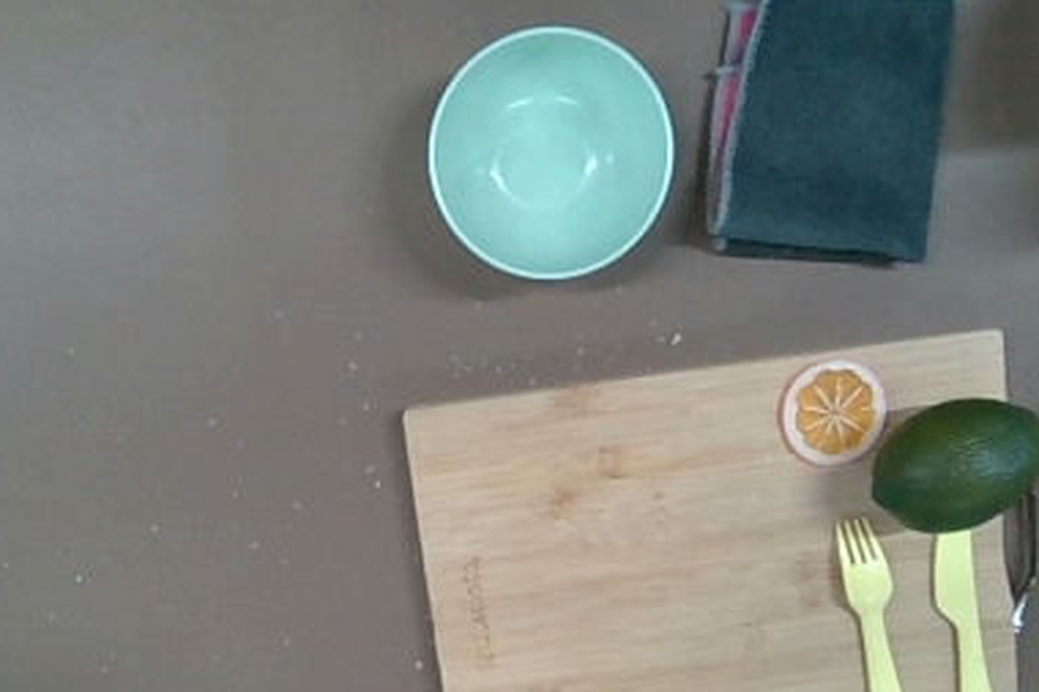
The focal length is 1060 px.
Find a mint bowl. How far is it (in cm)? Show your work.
Location: (553, 151)
Opposite edges: (550, 28), (550, 280)
Apparent size = 280 − 28 = 252 px
Physical size ≈ 12.0 cm
Depth = focal length × physical size / apparent size = 1060 × 12.0 / 252 = 50.5 cm
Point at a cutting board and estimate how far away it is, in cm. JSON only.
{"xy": [712, 567], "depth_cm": 59.1}
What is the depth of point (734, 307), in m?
0.58
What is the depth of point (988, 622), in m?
0.59
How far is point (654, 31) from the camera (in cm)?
55.5
